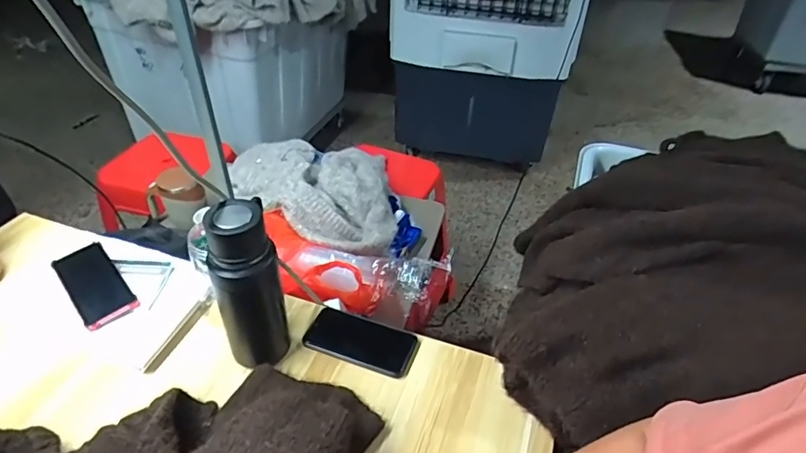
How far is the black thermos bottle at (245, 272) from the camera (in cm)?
66.4
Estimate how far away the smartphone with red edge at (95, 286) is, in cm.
80.8
